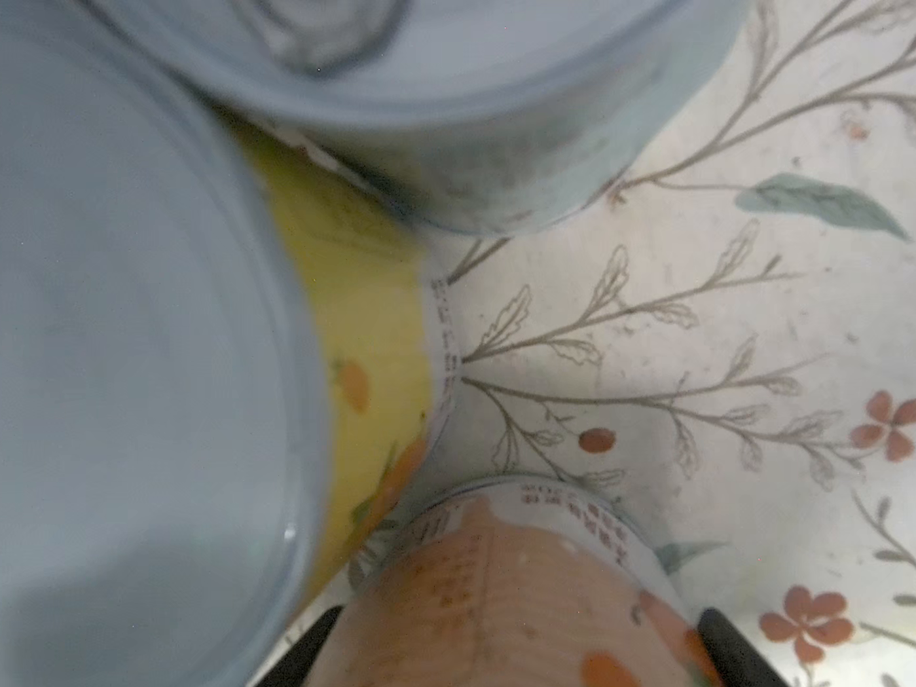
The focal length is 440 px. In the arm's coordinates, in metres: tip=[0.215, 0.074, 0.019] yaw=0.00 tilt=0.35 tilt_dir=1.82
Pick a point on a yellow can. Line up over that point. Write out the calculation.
Yellow can: pixel (96, 381)
Spot straight below the gripper: (523, 598)
Offset right in the image ≈ -0.034 m
Offset up in the image ≈ 0.057 m
Image right, in the arm's axes = (cos(yaw), sin(yaw)) = (cos(0.00), sin(0.00)) = (1.000, 0.000)
Image up, in the arm's axes = (-sin(yaw), cos(yaw)) = (0.000, 1.000)
Move = offset right * image right + offset up * image up = -0.034 * (1.000, 0.000) + 0.057 * (0.000, 1.000) = (-0.034, 0.057) m
Goal = tip + move = (0.215, 0.074) + (-0.034, 0.057) = (0.181, 0.131) m
Distance to move = sqrt((-0.034)^2 + 0.057^2) = 0.066 m
Already lined up (within 0.02 m)? 0.066 >= 0.02, so no
